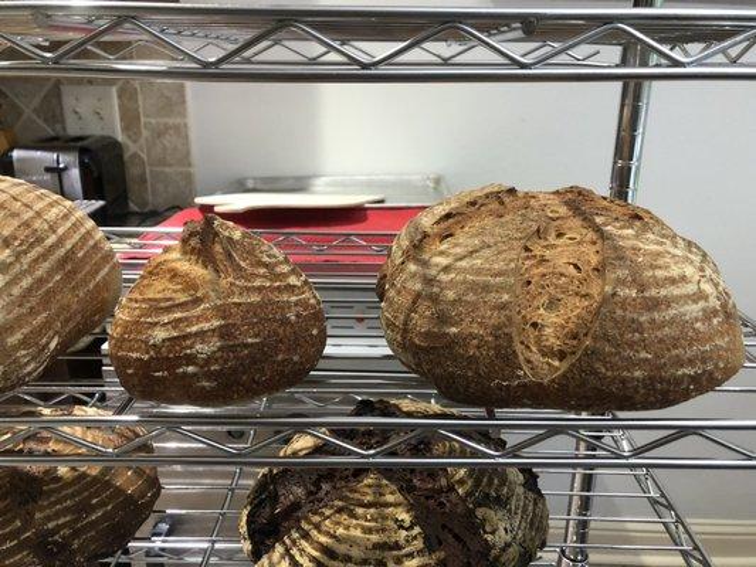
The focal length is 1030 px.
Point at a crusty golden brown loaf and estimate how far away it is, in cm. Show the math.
Pixel: (556, 302)
Edges: (380, 277), (741, 333)
Size in pixels = √((741 − 380)² + (333 − 277)²) = 365 px
Physical size ≈ 26.3 cm
Distance from the camera = focal length × physical size / size in pixels = 1030 × 26.3 / 365 = 74.2 cm
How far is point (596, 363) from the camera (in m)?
0.716
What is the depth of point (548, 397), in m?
0.736
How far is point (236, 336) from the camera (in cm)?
74.3
